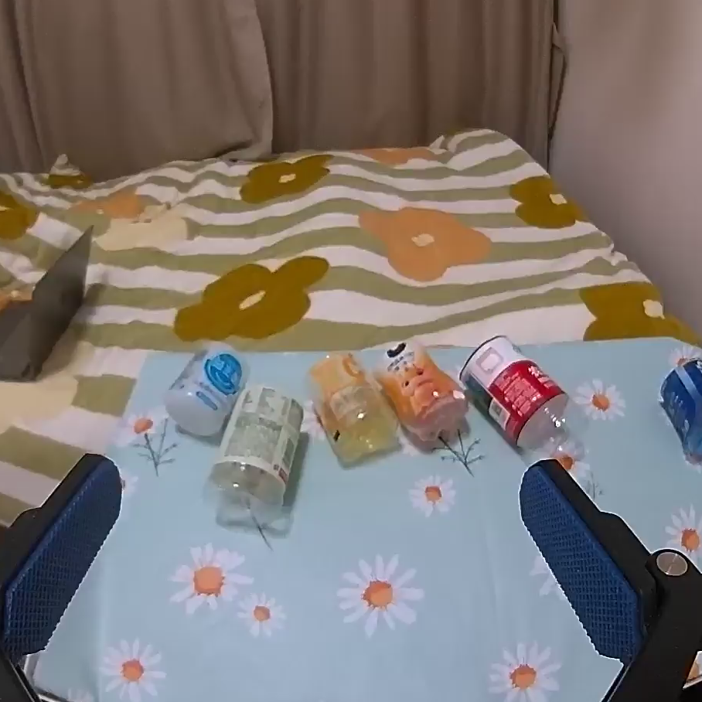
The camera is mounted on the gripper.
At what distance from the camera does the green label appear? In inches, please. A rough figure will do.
Somewhere near 14 inches.
